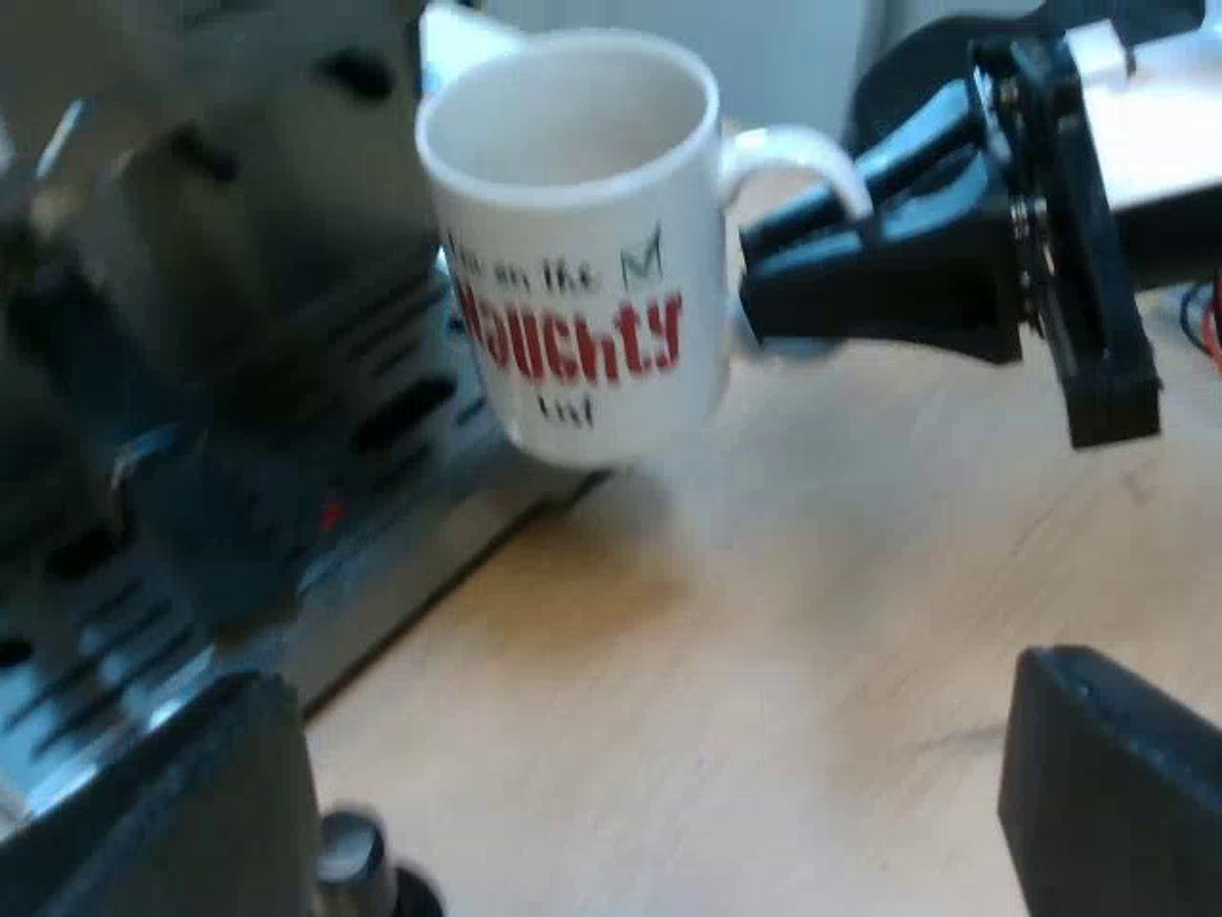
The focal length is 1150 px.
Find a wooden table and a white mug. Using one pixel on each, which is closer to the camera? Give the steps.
Wooden table: pixel (764, 652), depth ≈ 46.3 cm
White mug: pixel (575, 249), depth ≈ 28.6 cm
Compare the depths: 28.6 < 46.3
Answer: white mug
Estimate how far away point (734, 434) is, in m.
0.55
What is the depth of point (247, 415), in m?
0.46
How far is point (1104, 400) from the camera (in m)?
0.25
